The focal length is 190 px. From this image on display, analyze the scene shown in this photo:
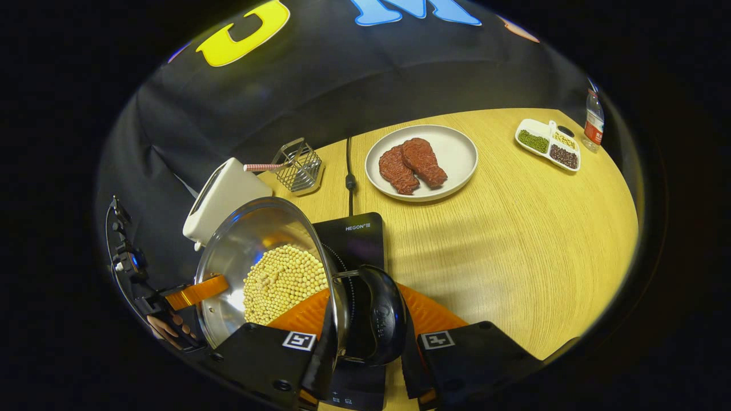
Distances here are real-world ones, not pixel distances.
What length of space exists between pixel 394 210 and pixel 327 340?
9.48 inches

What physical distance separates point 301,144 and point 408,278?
1.153 ft

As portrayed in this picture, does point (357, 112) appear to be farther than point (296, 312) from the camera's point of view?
Yes

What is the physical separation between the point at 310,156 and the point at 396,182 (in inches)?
8.42

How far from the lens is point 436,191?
0.898 feet

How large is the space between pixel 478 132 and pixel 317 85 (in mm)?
402

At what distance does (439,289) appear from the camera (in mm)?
194

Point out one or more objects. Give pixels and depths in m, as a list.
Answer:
- wooden table [513,228]: 0.192 m

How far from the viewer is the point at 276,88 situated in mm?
332

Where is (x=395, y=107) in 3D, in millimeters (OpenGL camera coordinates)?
(74, 302, -403)

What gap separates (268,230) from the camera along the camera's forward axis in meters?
0.208

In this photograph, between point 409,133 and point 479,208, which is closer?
point 479,208

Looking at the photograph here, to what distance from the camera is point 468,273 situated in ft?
0.626

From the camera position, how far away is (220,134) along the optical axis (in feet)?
1.352

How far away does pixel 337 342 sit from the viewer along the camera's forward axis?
7.2 centimetres

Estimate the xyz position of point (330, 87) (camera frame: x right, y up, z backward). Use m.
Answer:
(-0.091, 0.344, -0.352)

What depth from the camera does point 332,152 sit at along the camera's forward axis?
0.456 m

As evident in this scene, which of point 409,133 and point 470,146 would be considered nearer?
point 470,146
